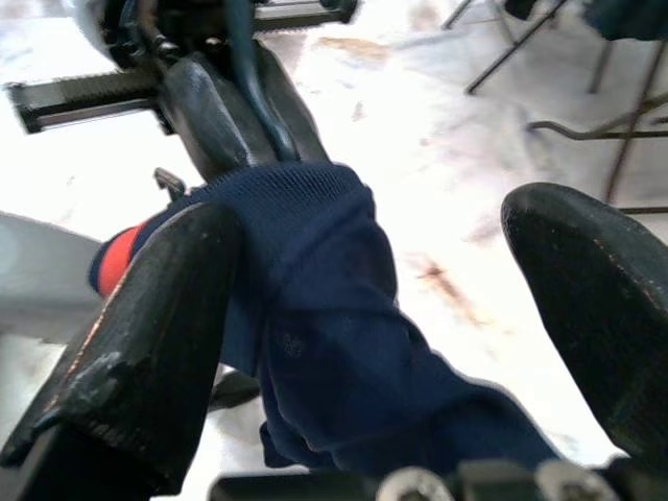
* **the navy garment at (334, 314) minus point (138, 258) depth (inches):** 1.6
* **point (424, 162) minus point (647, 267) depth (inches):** 40.3
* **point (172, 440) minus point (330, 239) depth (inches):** -2.1
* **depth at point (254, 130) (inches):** 4.9
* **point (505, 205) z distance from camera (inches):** 4.1
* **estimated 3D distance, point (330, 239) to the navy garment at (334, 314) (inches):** 0.8
